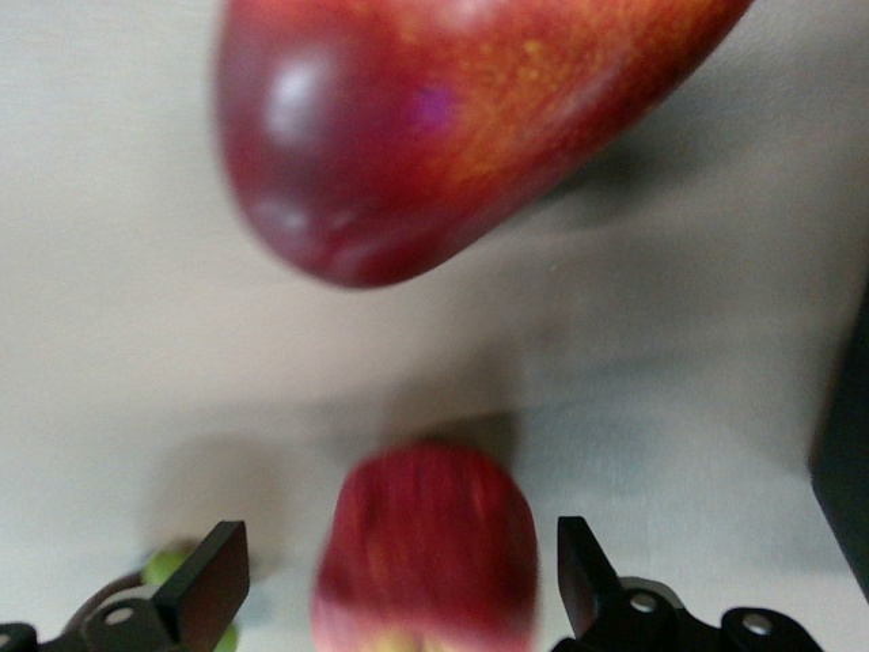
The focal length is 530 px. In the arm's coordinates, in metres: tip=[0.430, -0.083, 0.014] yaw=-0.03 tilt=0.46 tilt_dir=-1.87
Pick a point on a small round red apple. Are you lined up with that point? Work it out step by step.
Small round red apple: pixel (429, 563)
Where the gripper would land: (419, 468)
Offset right in the picture ≈ 0.011 m
Offset up in the picture ≈ 0.022 m, ignoring height (the point only appears below the landing spot because of the viewpoint)
Picture right, in the arm's axes = (cos(yaw), sin(yaw)) = (cos(-0.03), sin(-0.03)) = (1.000, -0.030)
Picture up, in the arm's axes = (-sin(yaw), cos(yaw)) = (0.030, 1.000)
Move = offset right · picture right + offset up · picture up = 0.011 · (1.000, -0.030) + 0.022 · (0.030, 1.000) = (0.012, 0.022) m
New position = tip + move = (0.430, -0.083) + (0.012, 0.022) = (0.442, -0.061) m
Distance to move = √(0.012² + 0.022²) = 0.025 m
Lined up (within 0.02 m)? 0.025 ≥ 0.02, so no
